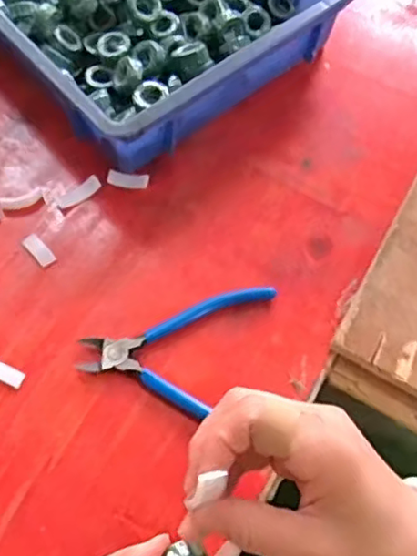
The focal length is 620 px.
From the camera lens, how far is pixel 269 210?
20.53 inches

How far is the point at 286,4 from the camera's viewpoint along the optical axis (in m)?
0.602

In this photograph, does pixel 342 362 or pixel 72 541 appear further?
pixel 342 362

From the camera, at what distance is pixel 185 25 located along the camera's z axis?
54.8 cm

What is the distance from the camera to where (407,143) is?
0.555 metres

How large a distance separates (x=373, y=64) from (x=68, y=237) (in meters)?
0.349

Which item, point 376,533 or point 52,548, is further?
point 52,548

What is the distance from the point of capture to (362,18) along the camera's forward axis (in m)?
0.627

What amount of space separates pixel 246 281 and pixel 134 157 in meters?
0.140

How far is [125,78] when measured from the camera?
1.690 feet

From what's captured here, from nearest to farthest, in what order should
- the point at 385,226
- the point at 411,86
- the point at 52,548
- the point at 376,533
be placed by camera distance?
1. the point at 376,533
2. the point at 52,548
3. the point at 385,226
4. the point at 411,86

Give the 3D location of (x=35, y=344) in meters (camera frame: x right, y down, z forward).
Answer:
(-0.127, 0.047, 0.460)

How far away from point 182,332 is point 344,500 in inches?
8.17

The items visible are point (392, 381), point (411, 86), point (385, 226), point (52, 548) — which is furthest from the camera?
point (411, 86)

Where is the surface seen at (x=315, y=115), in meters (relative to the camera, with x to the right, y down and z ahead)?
(0.101, -0.154, 0.569)

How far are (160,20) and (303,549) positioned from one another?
450 millimetres

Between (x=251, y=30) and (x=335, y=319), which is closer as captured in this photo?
(x=335, y=319)

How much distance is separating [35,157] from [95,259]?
0.114 metres

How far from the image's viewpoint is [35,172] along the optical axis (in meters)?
0.525

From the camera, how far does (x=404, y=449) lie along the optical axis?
21.22 inches

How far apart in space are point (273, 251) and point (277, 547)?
259 millimetres

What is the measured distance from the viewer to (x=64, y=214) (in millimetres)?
509

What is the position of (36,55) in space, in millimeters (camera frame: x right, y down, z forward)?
(-138, -180, 486)
